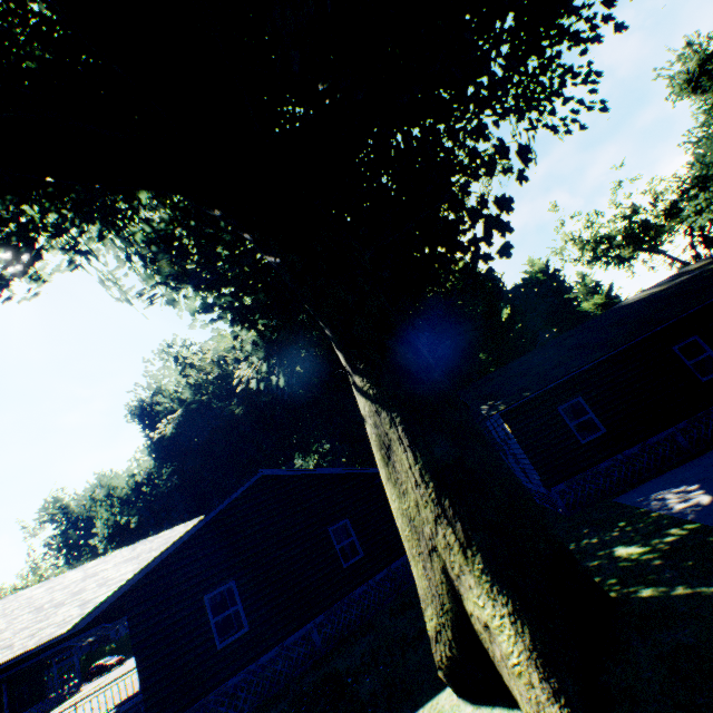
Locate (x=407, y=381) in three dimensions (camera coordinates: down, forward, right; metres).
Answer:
(0.54, 7.74, 1.10)

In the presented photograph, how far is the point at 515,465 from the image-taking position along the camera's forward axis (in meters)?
17.8

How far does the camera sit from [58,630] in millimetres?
9820

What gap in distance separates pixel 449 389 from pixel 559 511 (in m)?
10.2

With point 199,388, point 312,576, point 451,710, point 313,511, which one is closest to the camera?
point 451,710

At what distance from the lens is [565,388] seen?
14.6 m

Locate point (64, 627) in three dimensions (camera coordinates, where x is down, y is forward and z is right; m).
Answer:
(7.51, 9.87, -8.09)

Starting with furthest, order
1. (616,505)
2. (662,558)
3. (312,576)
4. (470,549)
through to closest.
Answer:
(312,576), (616,505), (662,558), (470,549)

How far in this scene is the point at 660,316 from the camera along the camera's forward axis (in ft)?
46.2

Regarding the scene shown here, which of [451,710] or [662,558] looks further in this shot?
[662,558]

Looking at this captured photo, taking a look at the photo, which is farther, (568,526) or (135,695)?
(135,695)

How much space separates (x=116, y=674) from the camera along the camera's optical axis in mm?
38281

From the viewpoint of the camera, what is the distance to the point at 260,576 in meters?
12.9

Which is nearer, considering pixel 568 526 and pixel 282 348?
pixel 568 526

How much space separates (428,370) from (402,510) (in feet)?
10.2

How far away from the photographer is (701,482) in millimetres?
10352

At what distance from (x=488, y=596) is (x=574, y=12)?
63.1ft

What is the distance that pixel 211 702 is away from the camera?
35.0ft

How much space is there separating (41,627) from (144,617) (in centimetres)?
260

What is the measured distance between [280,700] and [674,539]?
11.6 metres

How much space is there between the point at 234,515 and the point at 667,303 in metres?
19.8

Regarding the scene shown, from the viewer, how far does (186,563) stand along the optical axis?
1213 cm

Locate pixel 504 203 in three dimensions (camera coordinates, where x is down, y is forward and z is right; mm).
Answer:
(-7748, 18031, 7466)
